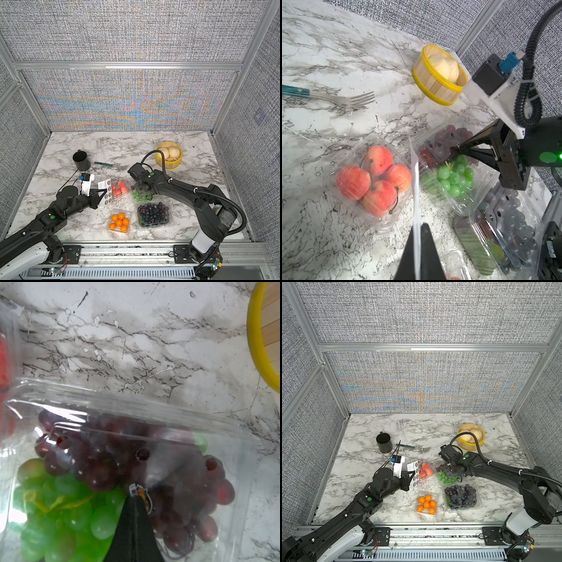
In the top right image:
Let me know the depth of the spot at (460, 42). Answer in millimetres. The spot at (460, 42) sits about 755 mm away.
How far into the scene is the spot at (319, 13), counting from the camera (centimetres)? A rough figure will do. The spot at (319, 13) sits about 35 cm away.
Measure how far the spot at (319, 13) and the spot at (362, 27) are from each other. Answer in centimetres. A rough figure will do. About 10 cm, straight-line.
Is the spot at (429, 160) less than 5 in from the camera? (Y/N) N
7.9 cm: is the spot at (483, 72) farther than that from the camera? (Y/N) Y
